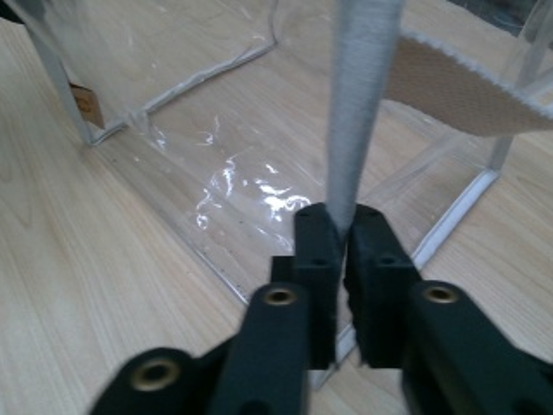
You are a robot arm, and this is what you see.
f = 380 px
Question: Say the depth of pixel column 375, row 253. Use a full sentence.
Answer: The distance from the camera to pixel column 375, row 253 is 8.0cm.

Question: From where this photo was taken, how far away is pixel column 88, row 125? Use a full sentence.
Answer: From the look of it, pixel column 88, row 125 is 29.0cm from the camera.

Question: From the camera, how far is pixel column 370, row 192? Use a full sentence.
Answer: In this image, the depth of pixel column 370, row 192 is roughly 26.1cm.

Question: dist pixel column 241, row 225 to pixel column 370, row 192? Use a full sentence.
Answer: Taking depth into account, pixel column 241, row 225 and pixel column 370, row 192 are 9.3cm apart.

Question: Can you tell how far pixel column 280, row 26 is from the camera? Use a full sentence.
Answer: The distance from the camera to pixel column 280, row 26 is 39.6cm.

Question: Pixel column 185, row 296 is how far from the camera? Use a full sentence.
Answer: The range from the camera to pixel column 185, row 296 is 21.9cm.

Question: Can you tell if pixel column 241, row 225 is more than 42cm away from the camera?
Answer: no

